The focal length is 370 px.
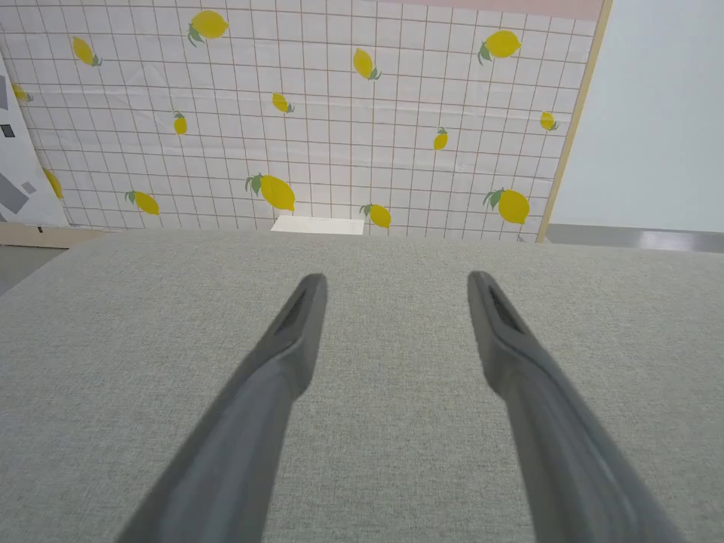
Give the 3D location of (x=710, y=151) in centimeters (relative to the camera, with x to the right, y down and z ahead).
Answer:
(100.5, -34.7, 97.3)

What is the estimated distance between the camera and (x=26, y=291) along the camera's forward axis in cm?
35.2

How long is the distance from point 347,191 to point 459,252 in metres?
0.575

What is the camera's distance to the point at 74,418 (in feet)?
0.754

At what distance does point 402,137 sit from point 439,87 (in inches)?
5.24

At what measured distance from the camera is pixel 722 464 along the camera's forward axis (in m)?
0.196

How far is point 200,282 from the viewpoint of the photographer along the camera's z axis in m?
0.358

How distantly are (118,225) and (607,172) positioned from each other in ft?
4.547

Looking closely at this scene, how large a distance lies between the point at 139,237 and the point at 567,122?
33.96 inches

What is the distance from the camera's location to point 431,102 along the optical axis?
80.0 centimetres

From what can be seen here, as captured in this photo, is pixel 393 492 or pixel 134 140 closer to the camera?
pixel 393 492

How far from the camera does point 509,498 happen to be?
18.7 cm

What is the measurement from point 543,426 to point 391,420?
0.514ft

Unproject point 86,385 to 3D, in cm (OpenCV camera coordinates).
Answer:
(-18.2, 7.6, 25.2)

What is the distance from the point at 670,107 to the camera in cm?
92.0

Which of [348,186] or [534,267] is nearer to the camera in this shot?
[534,267]

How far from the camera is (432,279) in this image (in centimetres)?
35.4

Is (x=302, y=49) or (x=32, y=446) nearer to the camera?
(x=32, y=446)

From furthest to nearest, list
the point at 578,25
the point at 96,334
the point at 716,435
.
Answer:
the point at 578,25, the point at 96,334, the point at 716,435

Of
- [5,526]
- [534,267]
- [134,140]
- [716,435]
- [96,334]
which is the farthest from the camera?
[134,140]

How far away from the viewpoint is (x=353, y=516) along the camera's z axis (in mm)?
184

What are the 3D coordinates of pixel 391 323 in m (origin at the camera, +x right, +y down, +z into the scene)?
(0.023, 0.042, 0.299)

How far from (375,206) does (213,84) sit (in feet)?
1.488
